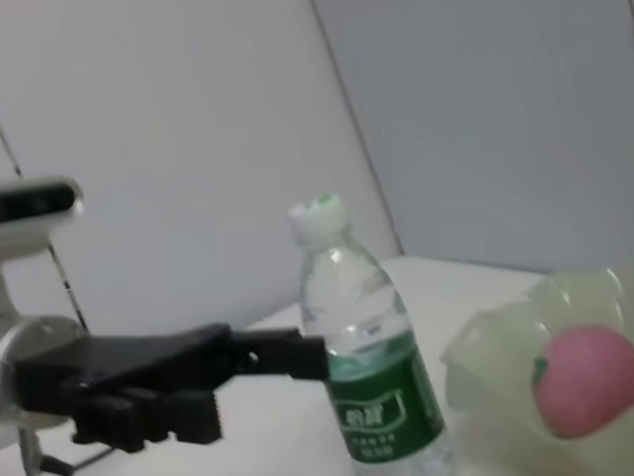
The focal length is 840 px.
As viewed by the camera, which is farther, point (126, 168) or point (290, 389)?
point (126, 168)

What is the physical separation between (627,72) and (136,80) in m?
0.493

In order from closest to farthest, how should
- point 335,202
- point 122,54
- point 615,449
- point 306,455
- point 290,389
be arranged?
point 615,449 → point 335,202 → point 306,455 → point 290,389 → point 122,54

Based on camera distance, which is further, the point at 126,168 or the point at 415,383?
the point at 126,168

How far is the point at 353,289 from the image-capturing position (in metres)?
0.462

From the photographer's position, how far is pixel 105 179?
86.6 centimetres

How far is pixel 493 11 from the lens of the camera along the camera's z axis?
26.57 inches

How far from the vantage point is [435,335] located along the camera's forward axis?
702 millimetres

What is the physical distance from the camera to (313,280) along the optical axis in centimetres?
46.7

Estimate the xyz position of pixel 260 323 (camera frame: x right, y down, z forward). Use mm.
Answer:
(-61, 92, 908)

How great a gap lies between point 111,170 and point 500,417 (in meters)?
0.553

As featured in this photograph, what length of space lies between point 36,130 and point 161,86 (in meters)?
0.132

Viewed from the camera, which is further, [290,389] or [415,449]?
[290,389]

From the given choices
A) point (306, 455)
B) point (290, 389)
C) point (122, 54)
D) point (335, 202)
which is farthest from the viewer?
point (122, 54)

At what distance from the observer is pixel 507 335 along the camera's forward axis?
0.549 meters

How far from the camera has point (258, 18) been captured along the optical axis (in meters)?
0.898

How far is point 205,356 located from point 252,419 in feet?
0.933

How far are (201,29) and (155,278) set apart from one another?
269mm

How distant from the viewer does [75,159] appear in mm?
854

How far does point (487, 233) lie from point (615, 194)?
177 millimetres

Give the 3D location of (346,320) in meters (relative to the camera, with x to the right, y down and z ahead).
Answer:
(0.016, 0.045, 0.460)

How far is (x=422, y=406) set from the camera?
1.551ft

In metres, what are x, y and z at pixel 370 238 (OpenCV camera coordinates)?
(0.061, 0.001, 0.965)
